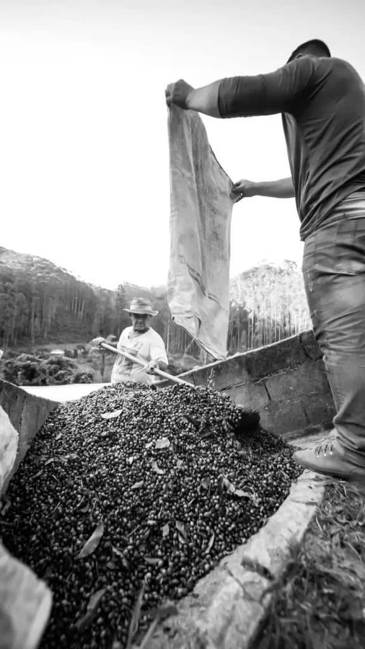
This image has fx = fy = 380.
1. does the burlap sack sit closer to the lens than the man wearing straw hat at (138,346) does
yes
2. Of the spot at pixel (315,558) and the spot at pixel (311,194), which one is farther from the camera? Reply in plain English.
Between the spot at pixel (311,194) and the spot at pixel (315,558), the greater distance from the camera belongs to the spot at pixel (311,194).
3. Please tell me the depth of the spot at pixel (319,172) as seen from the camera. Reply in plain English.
The picture puts the spot at pixel (319,172) at a depth of 1155mm.
